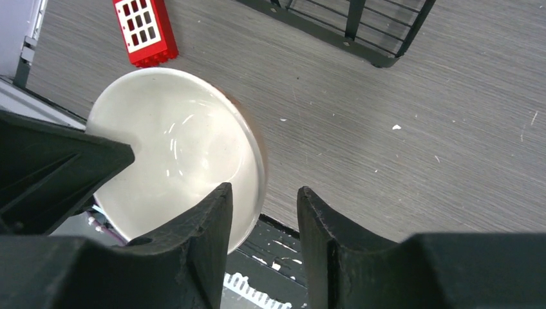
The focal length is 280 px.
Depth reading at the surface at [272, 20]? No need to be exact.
about 383 mm
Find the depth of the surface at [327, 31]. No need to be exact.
about 309 mm
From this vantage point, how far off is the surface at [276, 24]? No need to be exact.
about 382 mm
